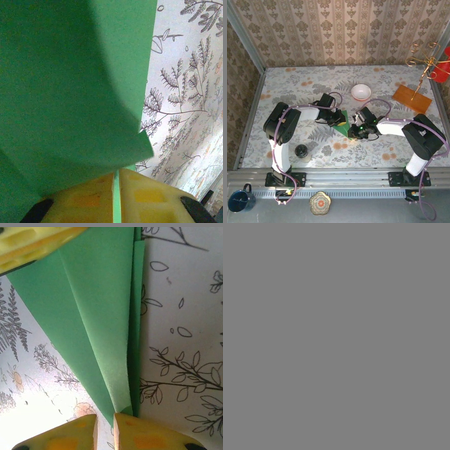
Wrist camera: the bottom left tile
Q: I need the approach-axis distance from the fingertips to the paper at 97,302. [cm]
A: about 1.1 centimeters
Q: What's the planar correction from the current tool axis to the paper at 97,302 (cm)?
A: 0.4 centimeters to the left, then 5.4 centimeters up
